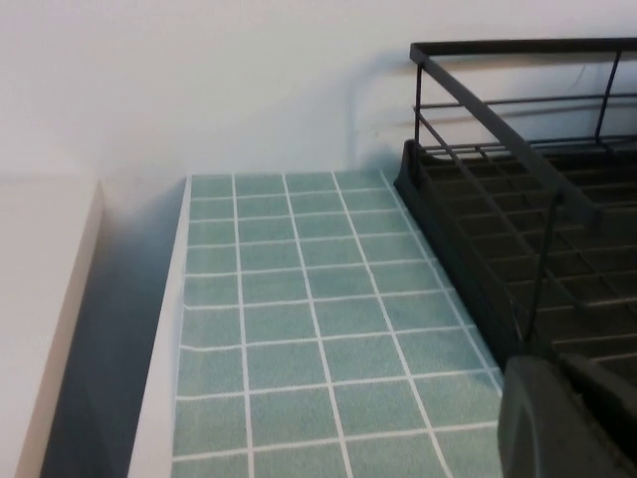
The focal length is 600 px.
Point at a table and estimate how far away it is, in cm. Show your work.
Pixel: (299, 330)
Endpoints: (159, 324), (472, 323)
Apparent span = √((472 - 159)² + (324 - 323)²) = 313 px
Physical span ≈ 21.2 cm
Depth = focal length · physical span / apparent span = 600 · 21.2 / 313 = 40.6 cm
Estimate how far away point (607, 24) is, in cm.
57.4
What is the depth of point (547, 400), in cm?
9.4
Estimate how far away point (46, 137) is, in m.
0.592
